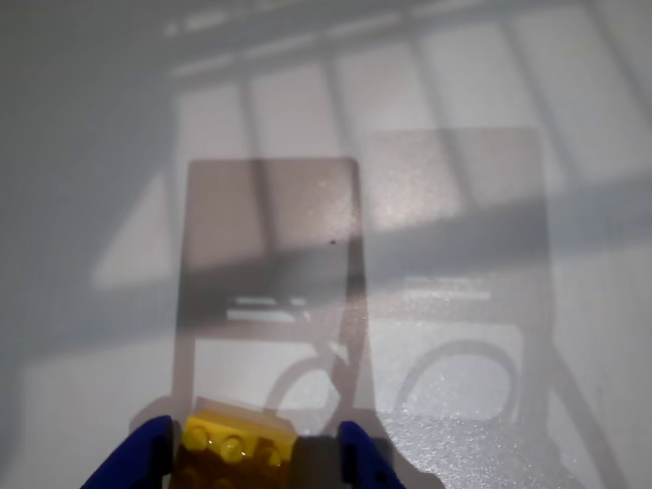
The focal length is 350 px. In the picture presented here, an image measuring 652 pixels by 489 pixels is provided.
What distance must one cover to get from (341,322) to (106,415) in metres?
0.079

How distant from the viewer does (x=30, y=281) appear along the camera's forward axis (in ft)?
0.398

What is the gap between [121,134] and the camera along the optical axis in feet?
0.418

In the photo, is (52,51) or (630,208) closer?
(630,208)

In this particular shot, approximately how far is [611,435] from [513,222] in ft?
0.201

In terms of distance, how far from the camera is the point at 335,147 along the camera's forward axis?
11.6 cm

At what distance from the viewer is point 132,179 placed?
123mm

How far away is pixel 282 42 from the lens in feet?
0.411

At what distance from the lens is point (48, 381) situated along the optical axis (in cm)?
11.4

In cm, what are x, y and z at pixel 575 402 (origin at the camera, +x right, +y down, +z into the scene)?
(6.6, 4.1, 9.3)

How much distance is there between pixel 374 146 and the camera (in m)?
0.114

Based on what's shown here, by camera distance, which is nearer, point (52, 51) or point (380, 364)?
point (380, 364)

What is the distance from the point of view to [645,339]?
0.306 feet

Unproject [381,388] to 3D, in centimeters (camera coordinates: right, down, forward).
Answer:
(1.6, 4.0, 10.1)

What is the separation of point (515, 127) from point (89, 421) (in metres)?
0.160

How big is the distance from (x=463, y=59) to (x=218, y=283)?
0.107 m
